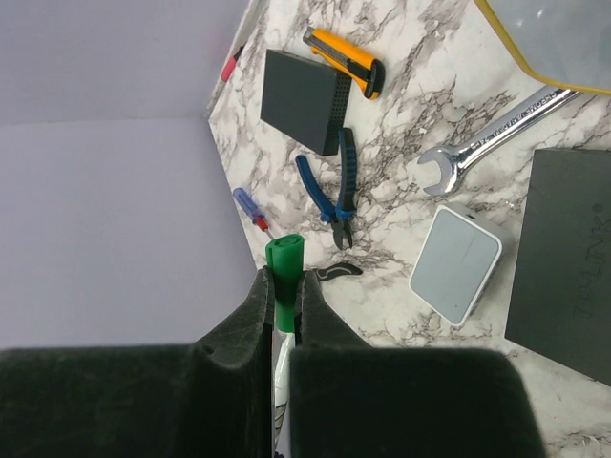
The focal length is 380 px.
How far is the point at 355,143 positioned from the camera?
0.450m

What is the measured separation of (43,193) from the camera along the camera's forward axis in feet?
2.098

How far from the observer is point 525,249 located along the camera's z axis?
0.941ft

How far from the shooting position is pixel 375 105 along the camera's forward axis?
16.27 inches

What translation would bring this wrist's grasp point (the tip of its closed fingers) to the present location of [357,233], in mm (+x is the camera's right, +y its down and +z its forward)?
(68, -17, 331)

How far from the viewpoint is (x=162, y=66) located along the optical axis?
659 millimetres

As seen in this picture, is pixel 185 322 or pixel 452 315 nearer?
pixel 452 315

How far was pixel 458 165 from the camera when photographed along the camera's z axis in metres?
0.339

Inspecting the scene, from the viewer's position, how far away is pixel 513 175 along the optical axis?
1.013 ft

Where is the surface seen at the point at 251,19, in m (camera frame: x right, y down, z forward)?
(-0.091, -0.338, 0.591)

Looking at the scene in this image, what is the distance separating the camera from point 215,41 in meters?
0.646

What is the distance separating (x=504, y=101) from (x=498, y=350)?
225mm

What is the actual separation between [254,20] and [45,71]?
1.101ft

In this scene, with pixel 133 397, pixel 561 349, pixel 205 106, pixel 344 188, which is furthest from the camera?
pixel 205 106

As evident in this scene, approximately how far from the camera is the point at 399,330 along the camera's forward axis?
453 millimetres

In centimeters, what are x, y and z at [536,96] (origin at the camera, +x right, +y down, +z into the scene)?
(17.2, -10.2, 27.9)

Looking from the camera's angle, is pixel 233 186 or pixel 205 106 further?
pixel 205 106

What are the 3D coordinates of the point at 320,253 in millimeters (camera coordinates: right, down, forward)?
(17, 32, 555)

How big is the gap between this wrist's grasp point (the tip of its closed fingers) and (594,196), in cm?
22.1

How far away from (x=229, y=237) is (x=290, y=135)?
13.17 inches

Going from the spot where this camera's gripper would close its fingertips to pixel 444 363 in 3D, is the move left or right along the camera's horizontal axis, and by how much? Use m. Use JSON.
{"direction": "right", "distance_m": 0.018}

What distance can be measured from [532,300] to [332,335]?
0.269 meters

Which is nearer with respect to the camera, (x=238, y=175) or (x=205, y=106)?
(x=238, y=175)

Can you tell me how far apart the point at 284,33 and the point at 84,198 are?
454 mm

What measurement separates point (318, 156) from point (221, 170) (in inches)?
14.72

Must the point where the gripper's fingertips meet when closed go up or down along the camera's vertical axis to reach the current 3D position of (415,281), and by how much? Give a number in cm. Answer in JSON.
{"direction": "down", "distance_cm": 3.1}

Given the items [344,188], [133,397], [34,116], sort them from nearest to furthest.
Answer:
1. [133,397]
2. [344,188]
3. [34,116]
